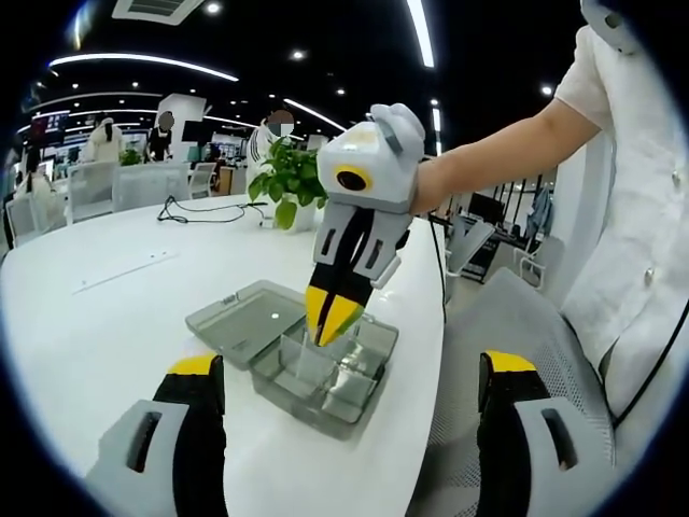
> Estimate how far from the lens the box at 323,400 is. No need to be exact.
21 cm.
> Check which of the point at 272,407 and the point at 257,334 is farther from the camera.
The point at 257,334.
> Need depth of the point at 213,200 from the camera. No need to be exact.
96 cm.
> How far away from the viewer does the point at 427,162 sit? No need to be exact.
23 cm.
